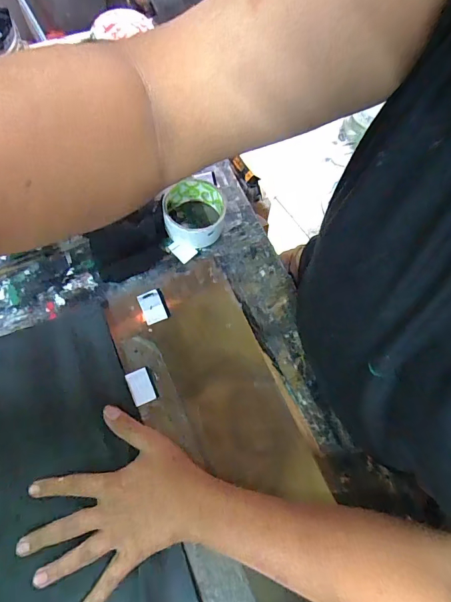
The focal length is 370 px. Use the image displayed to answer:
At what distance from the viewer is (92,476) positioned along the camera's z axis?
0.399 m

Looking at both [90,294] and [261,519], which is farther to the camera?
[90,294]

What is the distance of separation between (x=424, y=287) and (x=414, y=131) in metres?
0.094

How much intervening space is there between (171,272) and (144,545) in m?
0.302

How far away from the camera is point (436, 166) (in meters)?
0.205

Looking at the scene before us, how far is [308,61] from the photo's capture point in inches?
7.43

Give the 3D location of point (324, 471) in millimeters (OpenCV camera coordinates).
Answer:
(111, 190, 428)

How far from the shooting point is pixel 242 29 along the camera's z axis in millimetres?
189

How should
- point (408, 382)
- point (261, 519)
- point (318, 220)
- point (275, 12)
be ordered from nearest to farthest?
1. point (275, 12)
2. point (408, 382)
3. point (261, 519)
4. point (318, 220)

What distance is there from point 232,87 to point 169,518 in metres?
0.364

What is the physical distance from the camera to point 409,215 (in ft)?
0.746

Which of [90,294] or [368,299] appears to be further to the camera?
[90,294]

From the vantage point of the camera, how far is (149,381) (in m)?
0.449

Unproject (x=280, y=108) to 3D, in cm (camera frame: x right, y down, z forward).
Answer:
(3.1, -11.0, 20.8)

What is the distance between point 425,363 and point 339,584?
0.654 ft

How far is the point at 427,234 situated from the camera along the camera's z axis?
22.2 cm

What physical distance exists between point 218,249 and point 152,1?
55.17 inches

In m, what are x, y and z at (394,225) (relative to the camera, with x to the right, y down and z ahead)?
(0.109, -0.050, 0.239)

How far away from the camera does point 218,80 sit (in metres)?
0.198

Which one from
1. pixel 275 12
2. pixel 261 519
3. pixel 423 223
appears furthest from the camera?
pixel 261 519

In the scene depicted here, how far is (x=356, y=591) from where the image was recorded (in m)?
0.305

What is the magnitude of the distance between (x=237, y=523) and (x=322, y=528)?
0.074 meters

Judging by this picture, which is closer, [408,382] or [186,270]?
[408,382]
